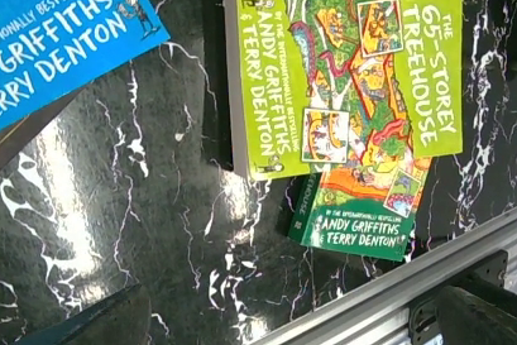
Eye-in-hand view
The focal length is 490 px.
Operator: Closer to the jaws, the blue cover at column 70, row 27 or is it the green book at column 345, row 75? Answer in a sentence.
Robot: Pretty sure it's the blue cover.
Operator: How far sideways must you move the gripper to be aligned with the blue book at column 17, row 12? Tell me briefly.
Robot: Around 13.0 cm to the left.
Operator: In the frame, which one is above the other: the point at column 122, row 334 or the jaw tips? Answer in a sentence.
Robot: In the frame, the jaw tips are above the point at column 122, row 334.
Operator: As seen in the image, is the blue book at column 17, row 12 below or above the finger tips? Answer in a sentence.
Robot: The blue book at column 17, row 12 appears above the finger tips in the image.
